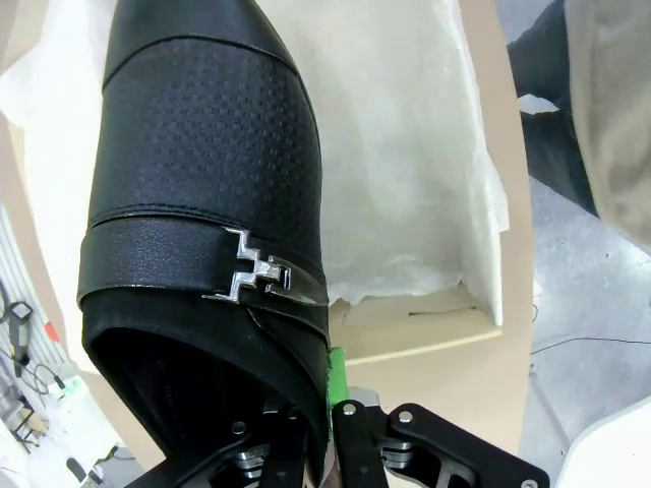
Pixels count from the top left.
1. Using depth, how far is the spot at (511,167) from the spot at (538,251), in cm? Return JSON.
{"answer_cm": 110.5}
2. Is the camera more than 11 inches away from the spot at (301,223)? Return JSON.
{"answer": false}
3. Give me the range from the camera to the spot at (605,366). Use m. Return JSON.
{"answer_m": 1.318}
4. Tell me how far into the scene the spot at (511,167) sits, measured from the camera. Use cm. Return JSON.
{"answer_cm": 28.6}
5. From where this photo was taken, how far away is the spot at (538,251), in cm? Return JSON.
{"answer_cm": 119.7}
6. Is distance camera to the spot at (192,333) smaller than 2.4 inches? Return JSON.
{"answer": false}
